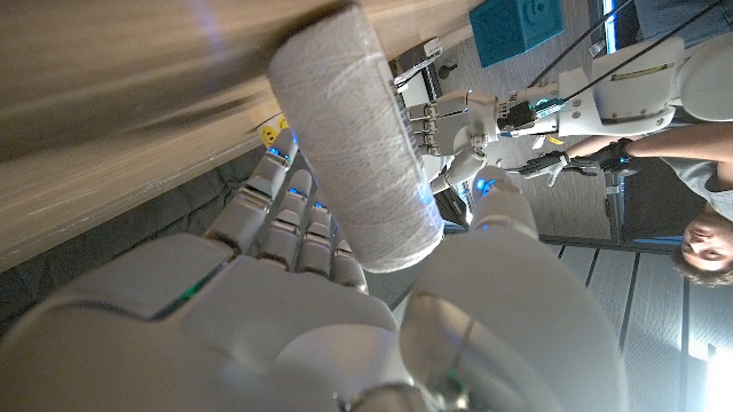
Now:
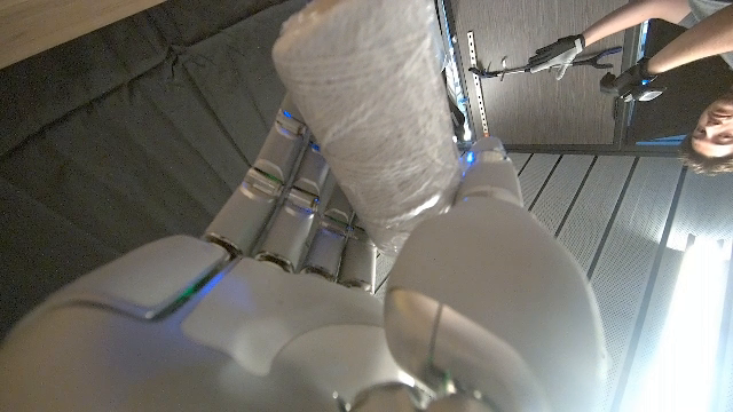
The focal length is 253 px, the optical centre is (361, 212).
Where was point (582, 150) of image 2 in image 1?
[583, 243]
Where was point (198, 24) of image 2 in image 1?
[250, 165]
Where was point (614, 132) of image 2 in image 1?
[610, 228]
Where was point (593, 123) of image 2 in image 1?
[589, 219]
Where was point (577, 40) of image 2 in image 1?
[562, 156]
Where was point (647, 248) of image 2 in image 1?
[669, 356]
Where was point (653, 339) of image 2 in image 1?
out of view
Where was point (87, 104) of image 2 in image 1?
[153, 235]
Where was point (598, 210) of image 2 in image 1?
[610, 307]
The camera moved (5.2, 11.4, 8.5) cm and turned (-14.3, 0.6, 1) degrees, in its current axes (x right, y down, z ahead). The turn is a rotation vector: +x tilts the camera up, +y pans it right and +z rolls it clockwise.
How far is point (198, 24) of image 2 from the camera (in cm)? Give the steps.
Match in image 1: (250, 165)
Lens distortion: small, but non-square pixels can throw off triangulation
Estimated depth ≈ 60.9 cm
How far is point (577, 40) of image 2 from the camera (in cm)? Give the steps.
Match in image 1: (562, 156)
Lens distortion: small, but non-square pixels can throw off triangulation
Estimated depth ≈ 112.4 cm
